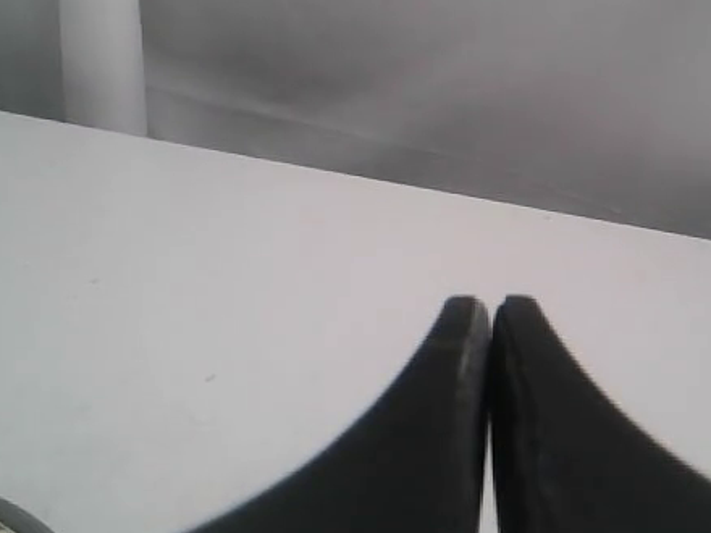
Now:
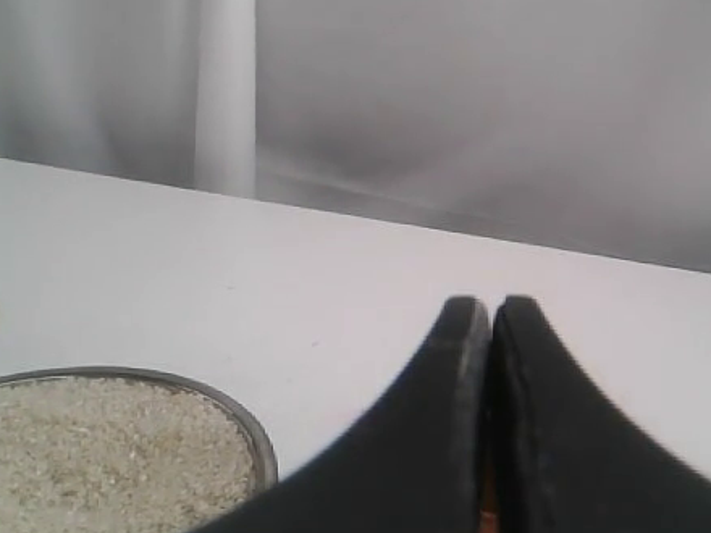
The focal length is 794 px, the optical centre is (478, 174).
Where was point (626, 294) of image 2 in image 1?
[631, 279]
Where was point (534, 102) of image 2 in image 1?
[507, 12]
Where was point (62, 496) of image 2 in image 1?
out of view
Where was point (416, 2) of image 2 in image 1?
out of view
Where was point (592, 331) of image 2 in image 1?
[595, 342]
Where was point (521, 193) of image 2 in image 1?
[487, 126]
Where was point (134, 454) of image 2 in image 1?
out of view
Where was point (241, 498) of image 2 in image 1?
out of view
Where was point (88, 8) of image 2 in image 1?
out of view
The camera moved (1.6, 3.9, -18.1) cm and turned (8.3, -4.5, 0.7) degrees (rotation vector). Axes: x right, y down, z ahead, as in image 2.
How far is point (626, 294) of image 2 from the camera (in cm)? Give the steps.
Match in image 1: (631, 279)
Lens distortion: small
Corrected for the turn = (631, 279) rotated by (-8.3, 4.5, -0.7) degrees = (705, 400)
Parallax in y = 400 − 294 = 106 px
Pixels from centre = 400 − 174 = 226 px
Depth = (focal length × move down − pixels from centre × move ahead) ÷ parallax = (794 × 3.9 − 226 × (-18.1)) ÷ 106 = (3096.6 − (-4090.6)) ÷ 106 = 7187.2 ÷ 106 = 67.8 cm
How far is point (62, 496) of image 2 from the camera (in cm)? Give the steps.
Match in image 1: out of view, so can't triangulate
Depth by eye ≈ 37.4 cm
